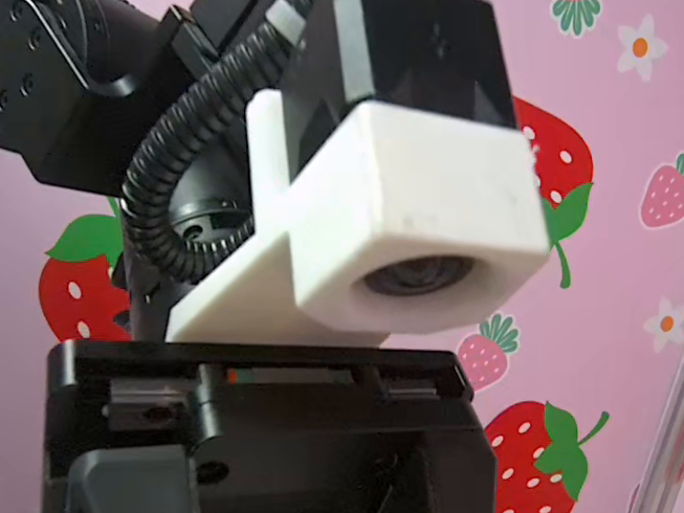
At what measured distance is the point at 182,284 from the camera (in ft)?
0.572

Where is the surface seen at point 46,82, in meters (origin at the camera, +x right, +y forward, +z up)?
(-0.091, 0.235, 0.049)

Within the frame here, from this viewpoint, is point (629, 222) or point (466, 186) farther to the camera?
point (629, 222)

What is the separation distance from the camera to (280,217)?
0.118 metres

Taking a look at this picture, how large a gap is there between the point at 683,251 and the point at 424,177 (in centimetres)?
81.8

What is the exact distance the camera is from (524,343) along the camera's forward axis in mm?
796

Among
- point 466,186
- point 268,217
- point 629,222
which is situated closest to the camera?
point 466,186

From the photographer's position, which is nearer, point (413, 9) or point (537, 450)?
point (413, 9)

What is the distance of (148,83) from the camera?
9.27 inches

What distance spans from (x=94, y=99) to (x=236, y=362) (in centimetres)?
10.9

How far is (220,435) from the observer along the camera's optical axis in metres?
0.141

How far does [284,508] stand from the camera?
0.168m

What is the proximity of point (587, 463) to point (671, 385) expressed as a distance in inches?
5.49

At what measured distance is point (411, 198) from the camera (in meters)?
0.096

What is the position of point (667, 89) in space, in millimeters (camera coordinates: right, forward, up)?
(365, 784, 170)

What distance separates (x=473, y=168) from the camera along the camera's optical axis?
10.3 cm

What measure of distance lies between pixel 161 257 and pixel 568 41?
0.686 meters

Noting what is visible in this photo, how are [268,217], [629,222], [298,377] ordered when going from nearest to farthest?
[268,217]
[298,377]
[629,222]

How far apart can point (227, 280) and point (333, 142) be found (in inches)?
1.62

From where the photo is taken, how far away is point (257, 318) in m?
0.151

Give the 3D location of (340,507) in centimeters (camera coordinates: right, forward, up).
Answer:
(0.0, 17.3, -6.0)

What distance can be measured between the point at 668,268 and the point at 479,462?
747mm

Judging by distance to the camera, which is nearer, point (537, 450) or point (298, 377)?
point (298, 377)
